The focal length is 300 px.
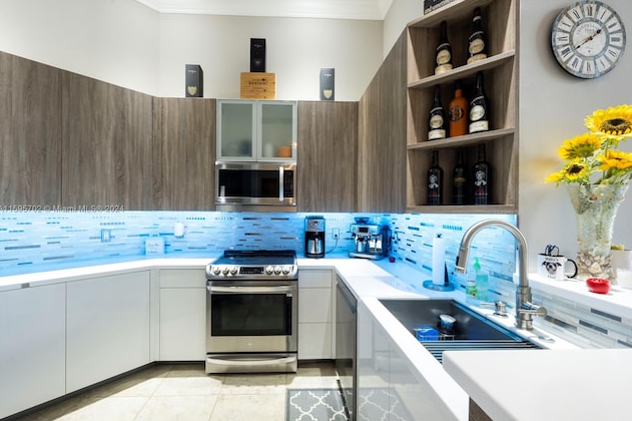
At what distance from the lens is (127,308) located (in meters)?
2.27

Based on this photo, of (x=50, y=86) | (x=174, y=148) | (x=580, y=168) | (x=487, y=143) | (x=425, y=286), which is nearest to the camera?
(x=580, y=168)

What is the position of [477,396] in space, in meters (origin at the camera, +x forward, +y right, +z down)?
(0.41, 0.22, 0.26)

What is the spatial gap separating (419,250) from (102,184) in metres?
2.47

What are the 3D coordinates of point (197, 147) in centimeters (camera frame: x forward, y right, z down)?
(262, -103, -55)

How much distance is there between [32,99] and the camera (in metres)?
1.96

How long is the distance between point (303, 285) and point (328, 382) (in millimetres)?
746

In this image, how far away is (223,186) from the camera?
8.56 ft

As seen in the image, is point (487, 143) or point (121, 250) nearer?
point (487, 143)

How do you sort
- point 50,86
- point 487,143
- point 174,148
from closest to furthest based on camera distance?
1. point 487,143
2. point 50,86
3. point 174,148

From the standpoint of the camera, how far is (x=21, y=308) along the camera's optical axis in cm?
181

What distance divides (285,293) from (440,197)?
143 centimetres

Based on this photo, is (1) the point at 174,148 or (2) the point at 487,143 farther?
(1) the point at 174,148

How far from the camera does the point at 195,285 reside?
8.00 feet

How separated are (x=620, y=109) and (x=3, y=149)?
3.06 metres

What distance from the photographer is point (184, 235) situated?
294 cm

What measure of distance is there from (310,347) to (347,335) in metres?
0.73

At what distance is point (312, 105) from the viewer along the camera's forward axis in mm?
2683

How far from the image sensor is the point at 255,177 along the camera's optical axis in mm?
2619

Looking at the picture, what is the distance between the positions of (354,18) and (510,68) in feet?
7.44

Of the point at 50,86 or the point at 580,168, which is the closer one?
the point at 580,168

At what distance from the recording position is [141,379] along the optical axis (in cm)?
233

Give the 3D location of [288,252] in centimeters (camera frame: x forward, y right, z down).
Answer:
(292, -26, 41)
